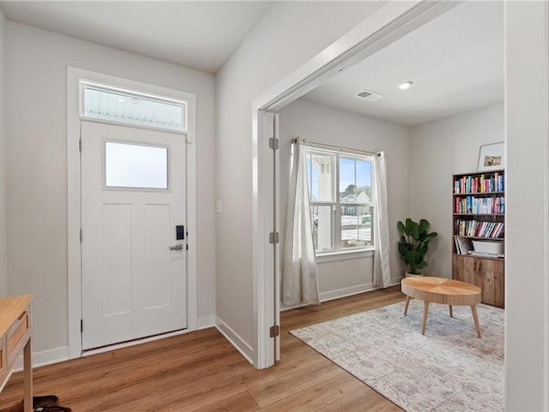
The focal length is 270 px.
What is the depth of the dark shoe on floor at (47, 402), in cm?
178.6
